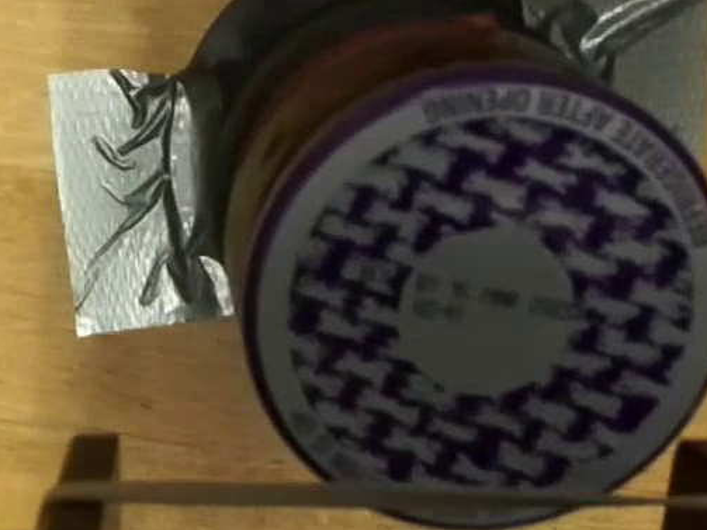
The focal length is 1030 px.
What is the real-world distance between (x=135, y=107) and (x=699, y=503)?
16.6 centimetres

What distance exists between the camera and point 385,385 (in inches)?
5.64

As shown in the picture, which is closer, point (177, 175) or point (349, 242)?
point (349, 242)

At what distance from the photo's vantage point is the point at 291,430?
0.143 metres

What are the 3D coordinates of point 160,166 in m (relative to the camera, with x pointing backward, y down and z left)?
(-0.264, -0.026, 0.050)

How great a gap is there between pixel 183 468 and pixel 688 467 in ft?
0.534

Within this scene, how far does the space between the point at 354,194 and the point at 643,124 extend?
3.7cm

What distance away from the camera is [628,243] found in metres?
0.141

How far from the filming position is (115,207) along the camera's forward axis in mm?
267

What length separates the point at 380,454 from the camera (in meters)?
0.146

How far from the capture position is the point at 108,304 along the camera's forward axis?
0.273 metres

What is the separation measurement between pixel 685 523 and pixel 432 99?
7.7 cm

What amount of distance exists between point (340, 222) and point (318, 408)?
26mm

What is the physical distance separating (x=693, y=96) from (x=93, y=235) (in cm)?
15.6

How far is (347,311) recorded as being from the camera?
0.459 ft

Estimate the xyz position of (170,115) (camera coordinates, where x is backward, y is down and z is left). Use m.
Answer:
(-0.261, -0.038, 0.047)

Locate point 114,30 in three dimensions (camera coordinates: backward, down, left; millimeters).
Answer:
(-257, -59, 60)

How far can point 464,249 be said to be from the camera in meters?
0.139

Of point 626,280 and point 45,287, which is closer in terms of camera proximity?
point 626,280

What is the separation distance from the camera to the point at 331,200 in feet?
0.444

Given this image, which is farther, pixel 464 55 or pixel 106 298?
pixel 106 298
